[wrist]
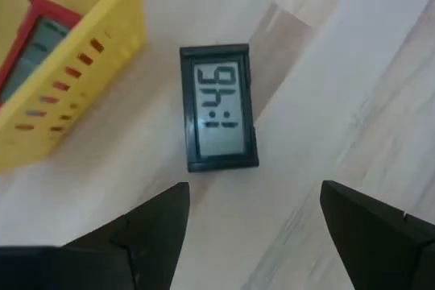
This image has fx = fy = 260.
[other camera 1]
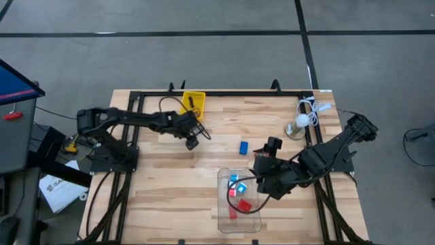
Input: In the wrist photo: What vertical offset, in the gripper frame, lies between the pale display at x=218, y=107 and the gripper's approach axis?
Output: Up 2.9 cm.
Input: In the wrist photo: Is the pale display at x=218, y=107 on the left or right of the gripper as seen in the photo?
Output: Left.
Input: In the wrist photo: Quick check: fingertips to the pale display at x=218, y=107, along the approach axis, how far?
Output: 3.3 cm.
